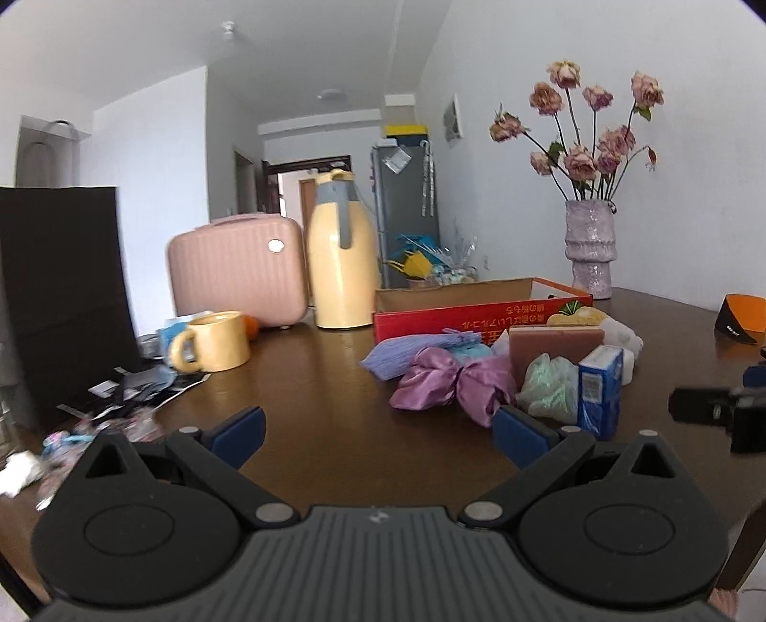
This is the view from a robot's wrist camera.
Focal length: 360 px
in this photo, which way does the yellow mug have to slide to end up at the tall yellow jug: right or left?
=> Right.
Is the tall yellow jug narrow enough to fit in a gripper that opens to 9.9 centimetres?
=> No.
To get to the red cardboard box located at <490, 307> in this view, which way must the tall yellow jug slide, left or right?
=> Right.
Horizontal direction for moving the red cardboard box located at <490, 307> to the pink case located at <245, 264>? (left/right)
=> Left.
When the pink case located at <245, 264> is moved over to the red cardboard box located at <490, 307>, does it end up farther from the camera or closer to it?
=> Closer.
